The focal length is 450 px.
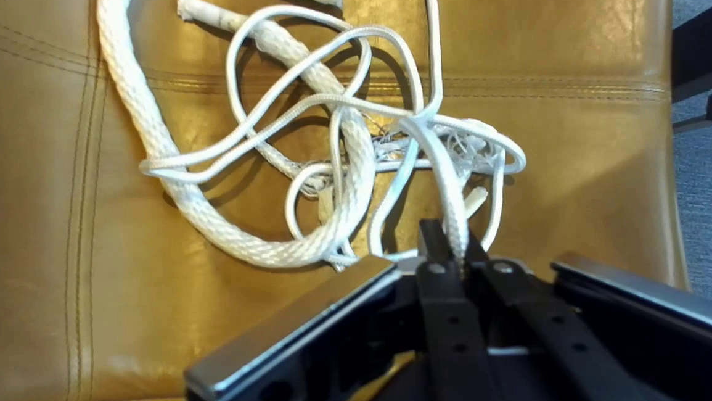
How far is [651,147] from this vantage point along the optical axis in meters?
0.320

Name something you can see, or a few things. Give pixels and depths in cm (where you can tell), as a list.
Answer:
- frayed tuft [465,150]: 29.6 cm
- thin white rope [446,172]
- tan chair seat [597,221]: 31.2 cm
- thick white rope [277,253]

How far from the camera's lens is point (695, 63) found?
54.8 centimetres

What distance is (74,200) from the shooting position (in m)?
0.264

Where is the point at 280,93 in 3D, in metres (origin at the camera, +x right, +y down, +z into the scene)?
(-0.052, -0.073, 0.311)

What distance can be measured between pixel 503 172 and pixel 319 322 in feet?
0.767

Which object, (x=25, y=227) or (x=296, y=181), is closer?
(x=25, y=227)

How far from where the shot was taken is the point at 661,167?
319mm

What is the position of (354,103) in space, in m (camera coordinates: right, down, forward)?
(-0.001, -0.061, 0.286)

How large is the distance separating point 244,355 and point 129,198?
0.752 ft

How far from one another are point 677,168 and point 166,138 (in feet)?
3.887

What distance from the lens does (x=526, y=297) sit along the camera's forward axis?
11.0cm

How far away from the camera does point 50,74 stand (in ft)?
0.878

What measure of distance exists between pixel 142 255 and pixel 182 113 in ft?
0.329

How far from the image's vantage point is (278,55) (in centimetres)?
31.6

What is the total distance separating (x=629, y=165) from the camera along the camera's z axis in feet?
1.041

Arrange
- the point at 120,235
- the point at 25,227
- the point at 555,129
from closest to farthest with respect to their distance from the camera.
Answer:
the point at 25,227 < the point at 120,235 < the point at 555,129
